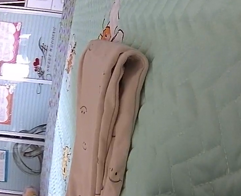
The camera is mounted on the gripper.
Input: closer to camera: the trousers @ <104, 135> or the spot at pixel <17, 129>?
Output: the trousers @ <104, 135>
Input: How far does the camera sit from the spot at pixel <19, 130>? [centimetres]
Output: roughly 248.4 centimetres
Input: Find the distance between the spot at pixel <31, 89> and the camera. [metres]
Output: roughly 2.409 metres
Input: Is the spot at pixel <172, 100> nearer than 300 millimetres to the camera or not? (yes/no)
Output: yes
